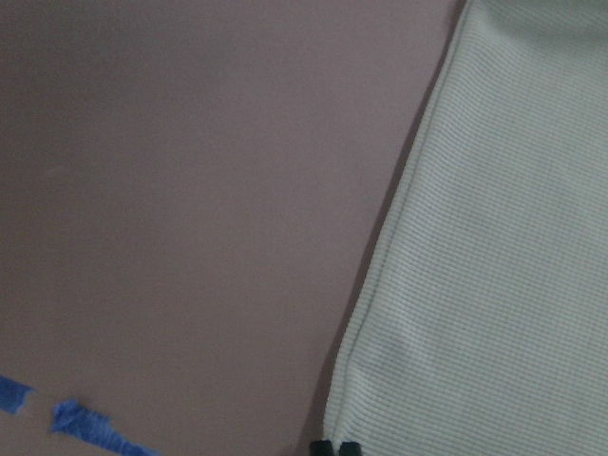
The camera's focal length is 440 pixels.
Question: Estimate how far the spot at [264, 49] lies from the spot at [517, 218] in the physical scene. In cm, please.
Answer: Approx. 12.3 centimeters

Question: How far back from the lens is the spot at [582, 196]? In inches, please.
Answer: Approx. 7.2 inches

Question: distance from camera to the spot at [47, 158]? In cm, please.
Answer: Approx. 16.2 centimeters

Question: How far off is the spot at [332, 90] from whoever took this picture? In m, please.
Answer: Approx. 0.178 meters

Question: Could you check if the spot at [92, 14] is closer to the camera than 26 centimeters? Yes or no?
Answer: Yes

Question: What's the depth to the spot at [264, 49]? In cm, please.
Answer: Approx. 17.7 centimeters

